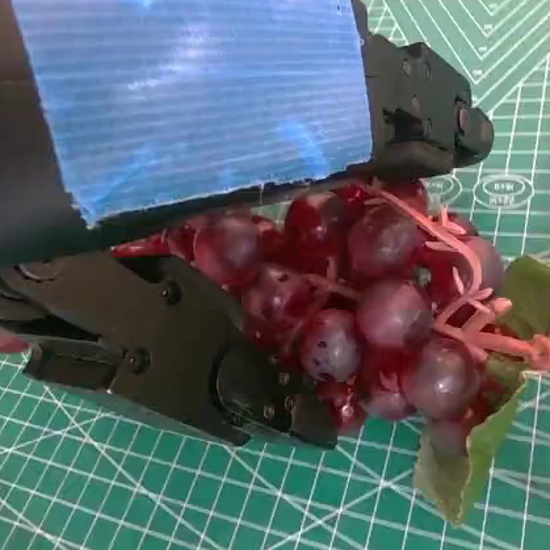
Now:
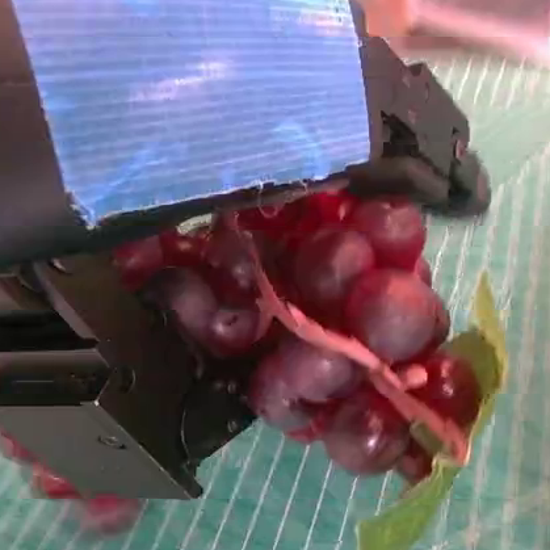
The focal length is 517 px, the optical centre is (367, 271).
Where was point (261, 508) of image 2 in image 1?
hidden
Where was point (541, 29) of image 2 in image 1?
out of view
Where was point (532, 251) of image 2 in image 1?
out of view
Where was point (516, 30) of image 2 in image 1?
out of view
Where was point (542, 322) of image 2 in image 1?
out of view
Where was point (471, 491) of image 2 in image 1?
hidden
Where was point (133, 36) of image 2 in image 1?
on the gripper
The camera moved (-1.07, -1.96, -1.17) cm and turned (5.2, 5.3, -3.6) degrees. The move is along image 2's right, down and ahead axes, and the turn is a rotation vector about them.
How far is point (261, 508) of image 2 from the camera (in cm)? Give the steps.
In image 1: hidden, so can't triangulate
Estimated depth ≈ 16.3 cm
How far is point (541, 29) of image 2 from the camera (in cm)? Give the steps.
In image 1: out of view, so can't triangulate
Estimated depth ≈ 154.9 cm
